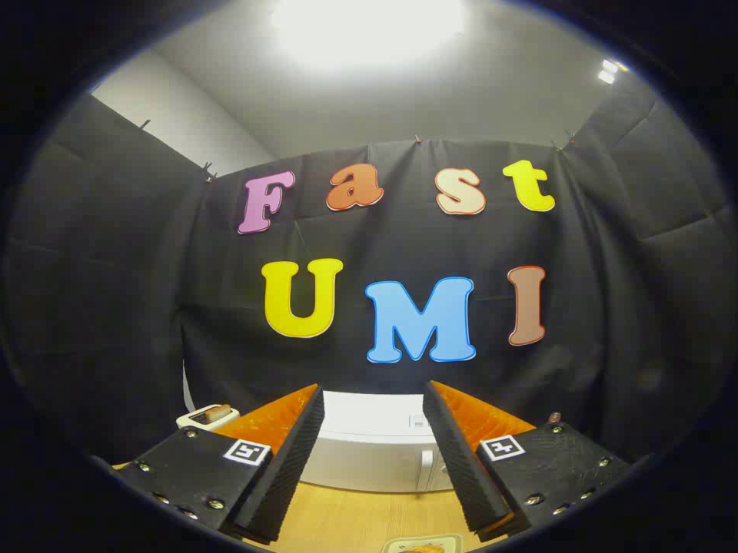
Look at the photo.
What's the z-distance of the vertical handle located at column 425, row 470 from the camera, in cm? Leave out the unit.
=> 32.6
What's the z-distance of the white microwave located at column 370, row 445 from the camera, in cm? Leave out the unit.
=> 36.8
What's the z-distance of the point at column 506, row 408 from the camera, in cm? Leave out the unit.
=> 63.5
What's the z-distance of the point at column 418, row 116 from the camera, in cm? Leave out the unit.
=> 184.2
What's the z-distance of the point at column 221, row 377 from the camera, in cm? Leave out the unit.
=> 78.5
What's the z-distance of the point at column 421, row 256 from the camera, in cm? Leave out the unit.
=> 78.1
